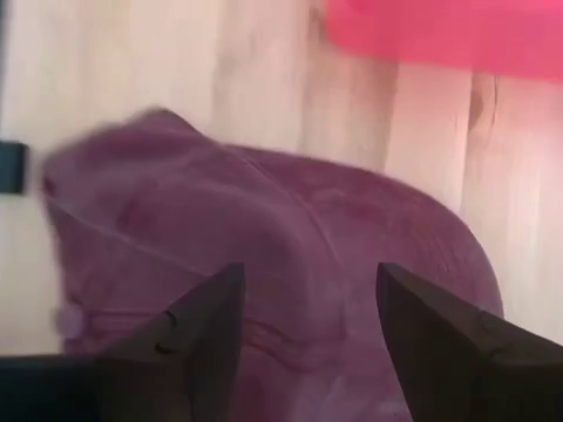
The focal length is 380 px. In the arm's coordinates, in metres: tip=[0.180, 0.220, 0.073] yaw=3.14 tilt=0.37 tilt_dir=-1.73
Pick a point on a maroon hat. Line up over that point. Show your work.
Maroon hat: pixel (282, 245)
Going straight down, the gripper lands at: (295, 255)
Offset right in the image ≈ -0.006 m
Offset up in the image ≈ 0.005 m
Image right, in the arm's axes = (cos(yaw), sin(yaw)) = (cos(3.14), sin(3.14)) = (-1.000, 0.002)
Image up, in the arm's axes = (-sin(yaw), cos(yaw)) = (-0.002, -1.000)
Move = offset right · image right + offset up · image up = -0.006 · (-1.000, 0.002) + 0.005 · (-0.002, -1.000) = (0.006, -0.005) m
New position = tip + move = (0.180, 0.220) + (0.006, -0.005) = (0.186, 0.215) m
Length of the move = √(0.006² + (-0.005)²) = 0.008 m
Already lined up (within 0.02 m)? 0.008 < 0.02, so yes
